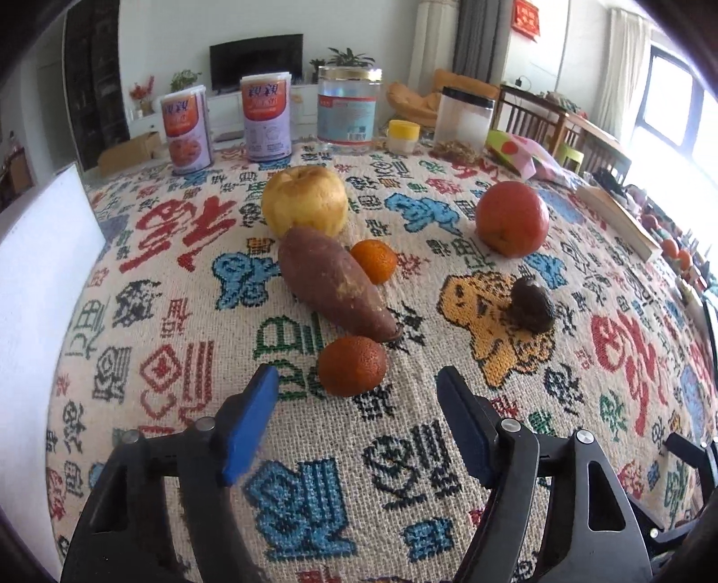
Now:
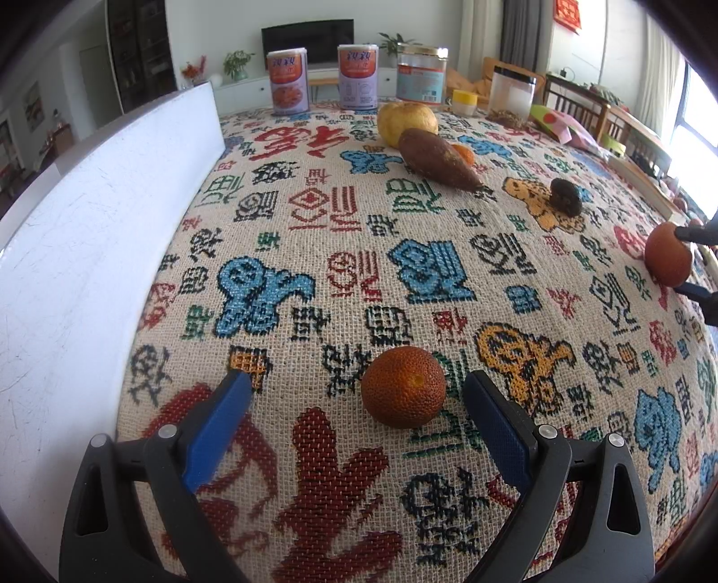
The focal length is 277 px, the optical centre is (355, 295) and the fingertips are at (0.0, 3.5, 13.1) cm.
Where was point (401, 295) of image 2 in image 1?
[260, 550]
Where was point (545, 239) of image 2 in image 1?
[490, 409]
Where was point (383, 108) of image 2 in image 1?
[269, 183]
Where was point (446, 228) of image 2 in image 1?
[330, 430]
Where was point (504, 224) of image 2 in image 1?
[427, 401]
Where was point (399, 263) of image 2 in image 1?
[258, 504]
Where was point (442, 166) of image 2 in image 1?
[335, 307]
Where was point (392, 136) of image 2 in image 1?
[278, 229]
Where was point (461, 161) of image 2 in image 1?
[364, 297]
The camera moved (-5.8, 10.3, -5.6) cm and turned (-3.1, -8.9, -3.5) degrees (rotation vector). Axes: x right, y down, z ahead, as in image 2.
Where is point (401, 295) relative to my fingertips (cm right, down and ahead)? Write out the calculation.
Match in image 1: (260, 550)
Lens distortion: too large to triangulate
Depth ~ 14.2 cm
Right of the camera = (x - centre x) * depth / focal length = (401 - 355) * 14.2 / 277 = 2.4 cm
Down from the camera = (y - centre y) * depth / focal length = (295 - 295) * 14.2 / 277 = 0.0 cm
From the fingertips = (right, down, depth) - fingertips = (2.4, 0.0, 14.2) - (0.0, 3.5, 13.1) = (2.4, -3.5, 1.1) cm
Between the fingers? no
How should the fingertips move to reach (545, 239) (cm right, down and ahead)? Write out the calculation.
Match in image 1: (490, 409)
Lens distortion: too large to triangulate
Depth ~ 17.3 cm
Right of the camera ~ 14.6 cm
Down from the camera ~ -4.3 cm
From the fingertips = (right, down, depth) - fingertips = (14.6, -4.3, 17.3) - (0.0, 3.5, 13.1) = (14.6, -7.8, 4.2) cm
Between the fingers? no
